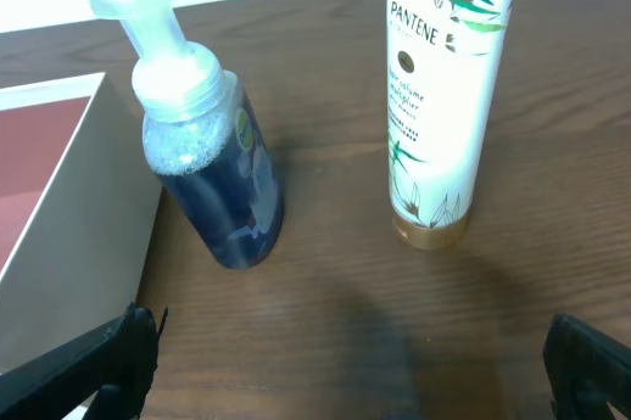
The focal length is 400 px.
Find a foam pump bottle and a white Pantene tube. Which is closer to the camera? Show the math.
Foam pump bottle: at (202, 140), depth ≈ 18.9 cm
White Pantene tube: at (446, 18), depth ≈ 13.8 cm
Depths: 13.8 < 18.9
Closer: white Pantene tube
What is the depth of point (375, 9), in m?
0.475
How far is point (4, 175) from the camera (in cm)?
27.4
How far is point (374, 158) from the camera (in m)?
0.308
